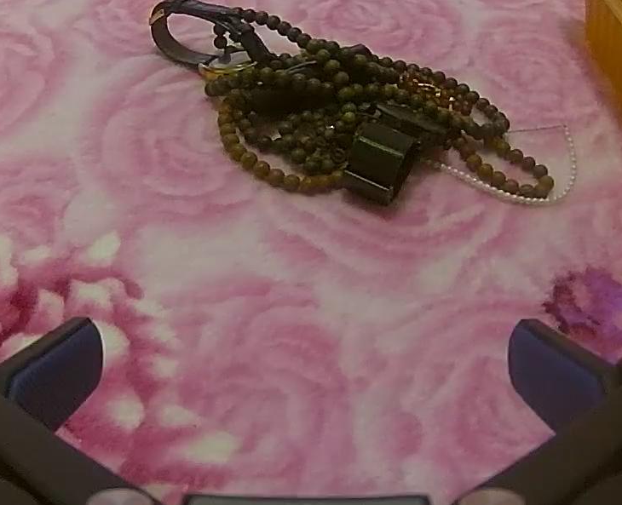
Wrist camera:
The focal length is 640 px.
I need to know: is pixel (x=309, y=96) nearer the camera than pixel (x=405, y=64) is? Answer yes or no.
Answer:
Yes.
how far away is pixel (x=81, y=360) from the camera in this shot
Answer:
In camera coordinates, pixel (x=81, y=360) has a depth of 129 millimeters.
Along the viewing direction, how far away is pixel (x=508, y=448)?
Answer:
The camera sees pixel (x=508, y=448) at a depth of 211 millimeters.
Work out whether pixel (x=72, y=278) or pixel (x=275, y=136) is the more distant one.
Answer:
Of pixel (x=72, y=278) and pixel (x=275, y=136), the one with the larger depth is pixel (x=275, y=136).
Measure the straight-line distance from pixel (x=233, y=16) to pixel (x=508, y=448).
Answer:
The straight-line distance between pixel (x=233, y=16) and pixel (x=508, y=448) is 248 millimeters.
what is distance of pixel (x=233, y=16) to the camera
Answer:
The camera is separated from pixel (x=233, y=16) by 317 millimeters.
